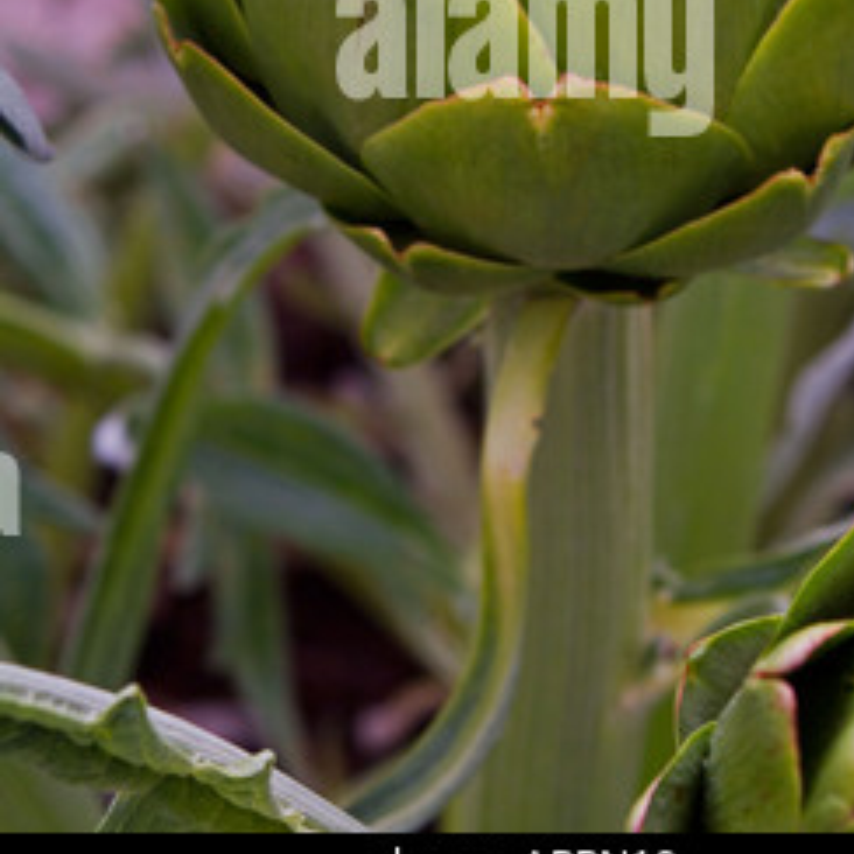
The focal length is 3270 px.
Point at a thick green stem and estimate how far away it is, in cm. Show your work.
Pixel: (582, 593)
Endpoints: (554, 831), (610, 313)
Apparent size = sqrt((610 - 554)^2 + (831 - 313)^2) = 521 px
Actual size: about 6.9 cm
Distance = focal length * actual size / apparent size = 3270 * 6.9 / 521 = 43.3 cm
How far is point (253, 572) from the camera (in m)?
0.611
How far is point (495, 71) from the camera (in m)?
0.361
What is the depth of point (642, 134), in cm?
36.1
